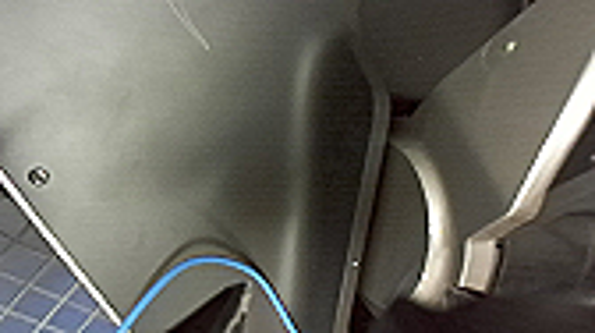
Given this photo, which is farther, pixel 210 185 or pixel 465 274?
pixel 210 185

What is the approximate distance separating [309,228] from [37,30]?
180 millimetres

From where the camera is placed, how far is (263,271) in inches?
8.24

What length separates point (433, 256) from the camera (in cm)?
15.0

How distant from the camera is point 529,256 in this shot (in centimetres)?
15.3

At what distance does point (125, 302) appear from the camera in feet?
0.61

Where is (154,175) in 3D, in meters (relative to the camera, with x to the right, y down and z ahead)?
(-0.079, 0.000, 0.180)

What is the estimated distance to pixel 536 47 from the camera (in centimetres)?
12.2

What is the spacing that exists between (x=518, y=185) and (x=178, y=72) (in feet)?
0.57

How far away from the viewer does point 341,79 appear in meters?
0.19

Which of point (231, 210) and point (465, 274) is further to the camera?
point (231, 210)

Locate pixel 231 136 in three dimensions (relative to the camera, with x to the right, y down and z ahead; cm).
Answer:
(-3.7, -2.4, 19.1)

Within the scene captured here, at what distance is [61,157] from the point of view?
164mm

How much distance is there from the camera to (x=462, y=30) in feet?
0.86

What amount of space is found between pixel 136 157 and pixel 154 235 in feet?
0.15

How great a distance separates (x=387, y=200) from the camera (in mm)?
181

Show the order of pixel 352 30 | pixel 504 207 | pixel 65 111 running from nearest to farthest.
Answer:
pixel 504 207 < pixel 65 111 < pixel 352 30

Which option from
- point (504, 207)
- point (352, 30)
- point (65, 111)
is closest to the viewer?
point (504, 207)

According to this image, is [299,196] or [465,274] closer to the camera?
[465,274]

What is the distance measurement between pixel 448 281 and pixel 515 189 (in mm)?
53

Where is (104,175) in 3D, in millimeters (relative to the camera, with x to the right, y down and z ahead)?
(-103, 0, 172)

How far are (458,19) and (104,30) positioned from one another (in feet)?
0.85
